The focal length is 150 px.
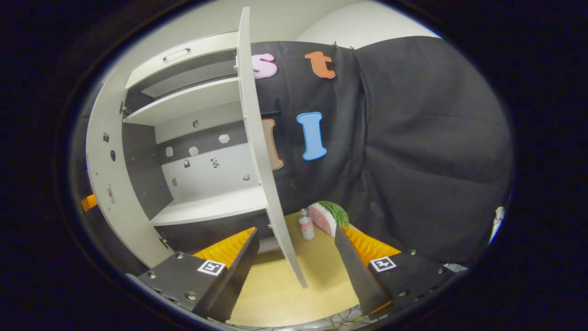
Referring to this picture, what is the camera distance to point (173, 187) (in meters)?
0.467

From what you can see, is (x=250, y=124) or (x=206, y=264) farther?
(x=250, y=124)

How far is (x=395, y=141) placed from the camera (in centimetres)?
62.8

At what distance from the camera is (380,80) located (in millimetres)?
587

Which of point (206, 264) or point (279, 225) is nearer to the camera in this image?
point (206, 264)

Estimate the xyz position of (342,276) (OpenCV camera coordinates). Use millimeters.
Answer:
(186, 478, 409)

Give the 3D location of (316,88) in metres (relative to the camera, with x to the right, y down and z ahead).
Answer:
(0.122, -0.504, 0.696)

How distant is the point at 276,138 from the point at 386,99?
657 millimetres

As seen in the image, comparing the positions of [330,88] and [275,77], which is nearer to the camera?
[275,77]

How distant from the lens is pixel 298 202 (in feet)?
2.805

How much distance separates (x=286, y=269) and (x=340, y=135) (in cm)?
81.1

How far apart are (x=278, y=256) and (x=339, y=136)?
2.539ft

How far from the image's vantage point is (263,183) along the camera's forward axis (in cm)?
15.6

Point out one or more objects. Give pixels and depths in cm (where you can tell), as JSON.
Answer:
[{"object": "watermelon slice", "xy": [328, 218], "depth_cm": 60.7}, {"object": "wooden floor", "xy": [285, 294]}, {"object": "small bottle", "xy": [305, 225], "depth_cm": 62.7}]

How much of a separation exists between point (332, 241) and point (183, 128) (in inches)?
33.96

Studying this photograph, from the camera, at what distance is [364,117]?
790 millimetres

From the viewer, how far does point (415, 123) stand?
480mm

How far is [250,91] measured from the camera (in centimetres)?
12.5
